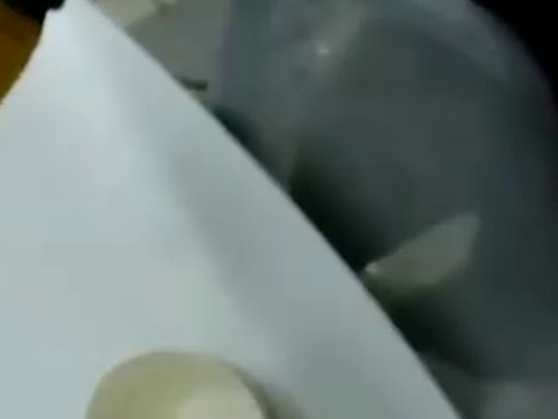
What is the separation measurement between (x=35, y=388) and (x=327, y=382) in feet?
0.74

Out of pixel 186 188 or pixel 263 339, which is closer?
pixel 263 339

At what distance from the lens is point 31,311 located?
0.806 feet

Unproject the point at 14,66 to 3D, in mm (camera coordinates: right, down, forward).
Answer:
(-85, -54, 93)

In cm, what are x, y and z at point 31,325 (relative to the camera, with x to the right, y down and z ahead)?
(-20.3, 8.8, 24.0)

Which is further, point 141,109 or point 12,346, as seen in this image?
point 141,109

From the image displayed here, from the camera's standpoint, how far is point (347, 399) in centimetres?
20.7

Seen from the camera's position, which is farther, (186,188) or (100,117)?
(100,117)

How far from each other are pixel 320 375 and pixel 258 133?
0.645 feet

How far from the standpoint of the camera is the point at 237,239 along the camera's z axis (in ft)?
0.86

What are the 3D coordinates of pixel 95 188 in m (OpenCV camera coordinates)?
(-0.161, -0.024, 0.297)

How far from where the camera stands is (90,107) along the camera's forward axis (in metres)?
0.35

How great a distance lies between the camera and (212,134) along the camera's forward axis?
31.2 centimetres

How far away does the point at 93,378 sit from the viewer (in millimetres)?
218

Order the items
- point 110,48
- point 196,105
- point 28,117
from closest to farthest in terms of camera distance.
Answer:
point 196,105
point 28,117
point 110,48

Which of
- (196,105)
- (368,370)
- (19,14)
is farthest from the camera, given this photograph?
(196,105)

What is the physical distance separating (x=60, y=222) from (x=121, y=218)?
64mm

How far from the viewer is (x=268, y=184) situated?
283 mm

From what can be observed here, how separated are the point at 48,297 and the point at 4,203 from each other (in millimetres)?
138

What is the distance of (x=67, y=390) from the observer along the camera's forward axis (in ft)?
0.70

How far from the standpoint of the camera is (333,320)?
23.2 centimetres

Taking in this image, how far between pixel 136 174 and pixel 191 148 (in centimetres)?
5.2

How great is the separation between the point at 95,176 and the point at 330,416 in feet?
0.91
